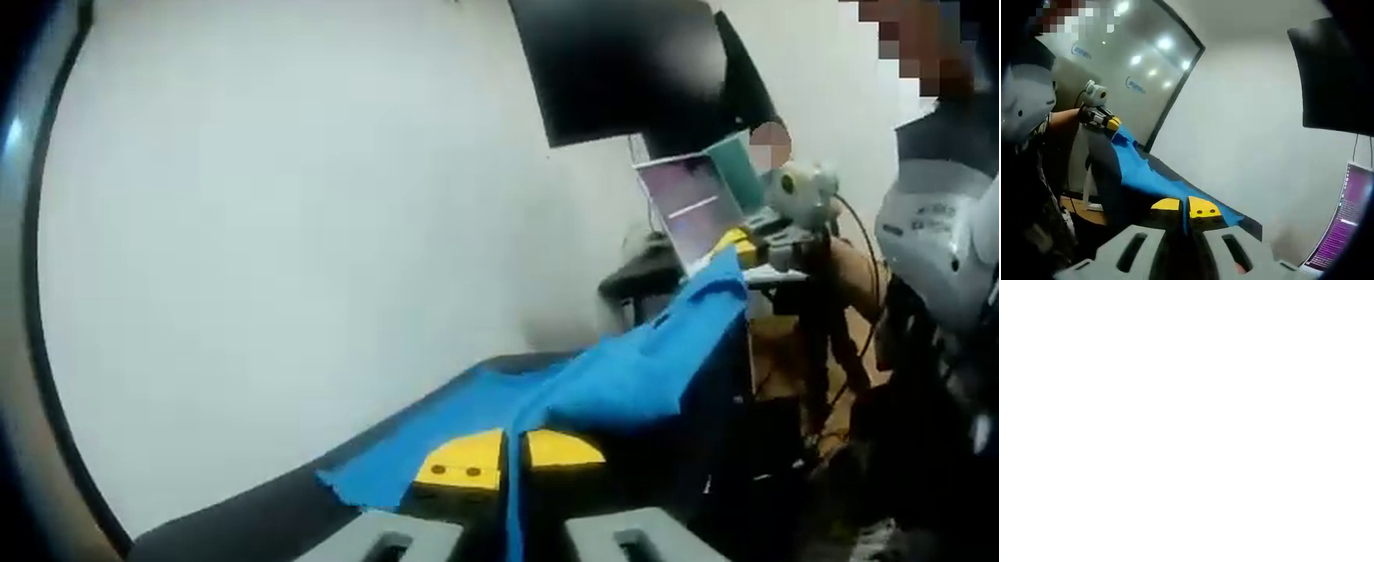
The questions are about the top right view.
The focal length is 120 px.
Would you say pixel (1274,121) lies more than 30 cm from where the camera is? -> yes
Would you say pixel (1214,93) lies more than 60 cm from where the camera is? -> yes
Would you say pixel (1152,99) lies more than 200 cm from where the camera is? -> no
Would you say pixel (1124,90) lies more than 64 cm from where the camera is? -> yes
Would you say pixel (1270,69) lies more than 30 cm from where the camera is? -> yes
Would you say pixel (1233,47) lies more than 80 cm from where the camera is? -> yes
Tell me how far into the scene pixel (1170,75) sits, measured from the camera. Report lengths in centimeters. -> 122.5 cm
how far is it pixel (1270,69) to pixel (1170,75)
Report lengths in centimeters. -> 103.5 cm
